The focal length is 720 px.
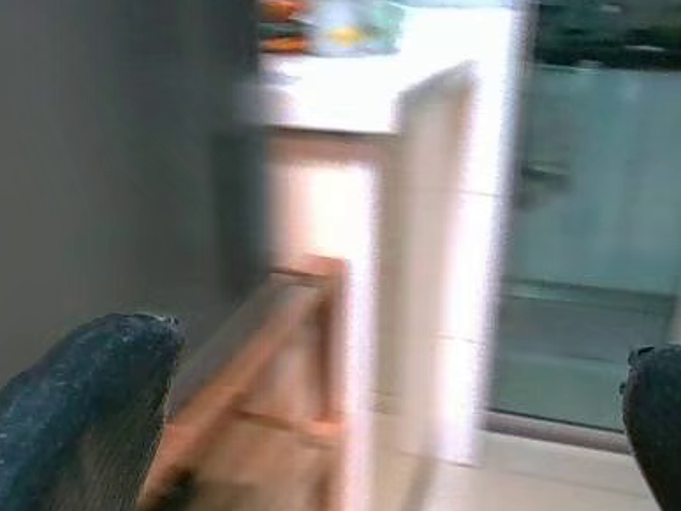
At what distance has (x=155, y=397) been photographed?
9.1 centimetres

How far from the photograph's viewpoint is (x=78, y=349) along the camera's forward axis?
3.13 inches

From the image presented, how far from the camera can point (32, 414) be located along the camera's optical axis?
6.6 centimetres

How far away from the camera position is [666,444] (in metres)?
0.088

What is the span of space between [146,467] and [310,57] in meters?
0.936

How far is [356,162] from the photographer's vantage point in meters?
0.676

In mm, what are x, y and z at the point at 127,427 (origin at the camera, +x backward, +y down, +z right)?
(-80, 20, -24)

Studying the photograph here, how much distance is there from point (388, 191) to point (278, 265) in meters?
0.182

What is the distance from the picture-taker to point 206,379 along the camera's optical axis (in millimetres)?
480

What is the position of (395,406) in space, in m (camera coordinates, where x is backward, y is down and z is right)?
(-0.925, 0.198, 0.071)

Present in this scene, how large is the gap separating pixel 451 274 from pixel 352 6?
1.532 feet

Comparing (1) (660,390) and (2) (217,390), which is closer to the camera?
(1) (660,390)

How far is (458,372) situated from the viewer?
1262mm

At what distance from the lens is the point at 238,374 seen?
504 mm

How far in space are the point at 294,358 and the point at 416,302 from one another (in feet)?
0.926

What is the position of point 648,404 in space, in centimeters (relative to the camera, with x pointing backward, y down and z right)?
(-9.3, 2.0, 4.1)

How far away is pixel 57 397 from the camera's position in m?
0.069

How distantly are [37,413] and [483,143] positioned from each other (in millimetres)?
1107

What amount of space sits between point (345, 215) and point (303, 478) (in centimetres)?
26.5
